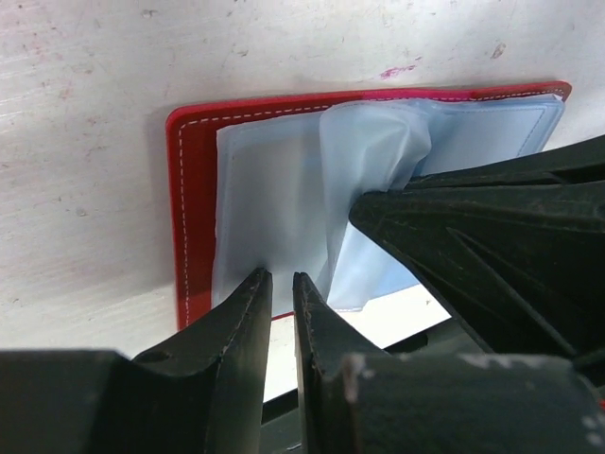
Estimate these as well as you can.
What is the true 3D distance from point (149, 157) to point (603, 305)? 12.6 centimetres
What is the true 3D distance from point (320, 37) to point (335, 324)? 7.3 centimetres
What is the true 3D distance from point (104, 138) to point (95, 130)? 0.3 centimetres
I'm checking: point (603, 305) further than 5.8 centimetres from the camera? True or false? true
